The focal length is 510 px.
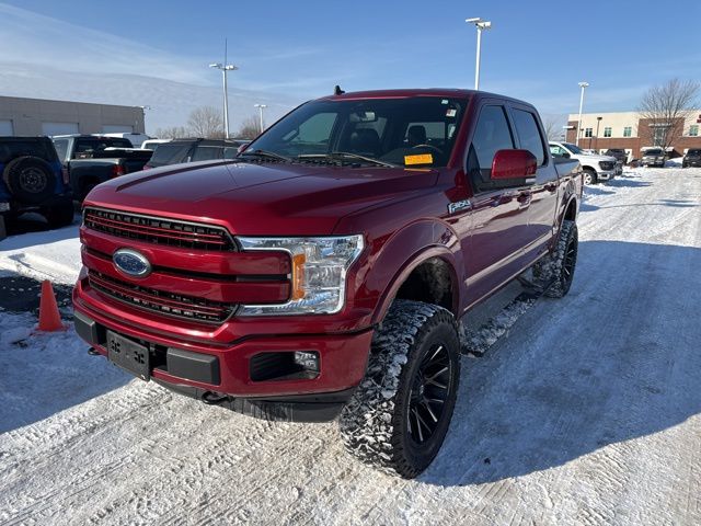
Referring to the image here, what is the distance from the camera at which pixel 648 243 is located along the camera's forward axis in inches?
341

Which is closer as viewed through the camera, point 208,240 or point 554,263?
point 208,240

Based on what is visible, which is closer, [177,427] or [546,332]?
[177,427]

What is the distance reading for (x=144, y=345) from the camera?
2.35 metres

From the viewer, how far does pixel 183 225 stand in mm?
2180

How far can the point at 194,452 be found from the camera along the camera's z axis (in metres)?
2.79

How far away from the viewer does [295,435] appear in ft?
9.80

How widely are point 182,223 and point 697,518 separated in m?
2.68

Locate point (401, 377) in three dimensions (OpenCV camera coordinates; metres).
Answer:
(0.23, 0.53, 2.37)

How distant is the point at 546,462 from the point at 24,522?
2531mm

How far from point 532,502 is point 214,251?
1890 millimetres

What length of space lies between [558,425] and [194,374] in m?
2.18

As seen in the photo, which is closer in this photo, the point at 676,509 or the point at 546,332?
the point at 676,509

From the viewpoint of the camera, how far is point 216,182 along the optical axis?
2.52 meters

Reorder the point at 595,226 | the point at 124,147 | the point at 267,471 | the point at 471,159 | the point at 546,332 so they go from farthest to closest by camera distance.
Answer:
the point at 124,147, the point at 595,226, the point at 546,332, the point at 471,159, the point at 267,471

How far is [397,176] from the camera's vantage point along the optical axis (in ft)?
8.92

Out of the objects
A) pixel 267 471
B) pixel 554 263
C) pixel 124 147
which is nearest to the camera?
pixel 267 471

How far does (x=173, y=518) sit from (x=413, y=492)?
1122mm

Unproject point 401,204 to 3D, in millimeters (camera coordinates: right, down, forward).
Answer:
(246, -283, 2486)

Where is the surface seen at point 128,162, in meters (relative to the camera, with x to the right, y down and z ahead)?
(-4.88, -2.20, 11.31)

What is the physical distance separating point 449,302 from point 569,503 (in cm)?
122

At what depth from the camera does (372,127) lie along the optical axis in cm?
348

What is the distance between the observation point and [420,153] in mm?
3119
